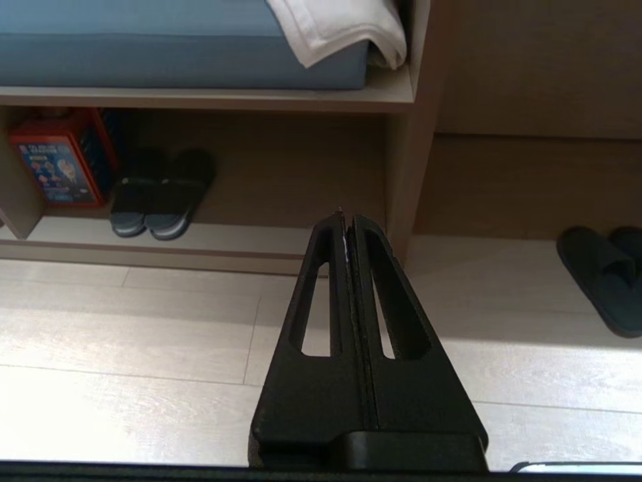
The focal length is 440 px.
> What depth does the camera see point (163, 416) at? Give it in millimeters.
749 millimeters
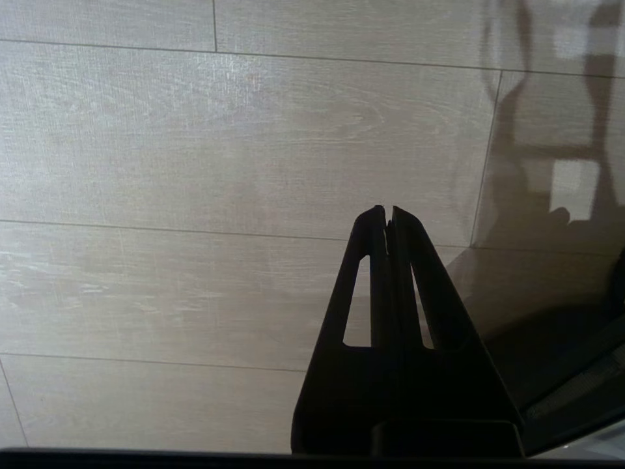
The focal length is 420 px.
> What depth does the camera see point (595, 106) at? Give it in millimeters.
409 millimeters
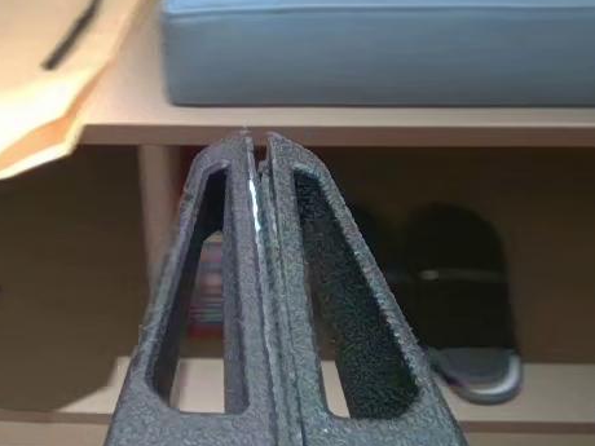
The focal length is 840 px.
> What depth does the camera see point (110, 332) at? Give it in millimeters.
909 millimeters
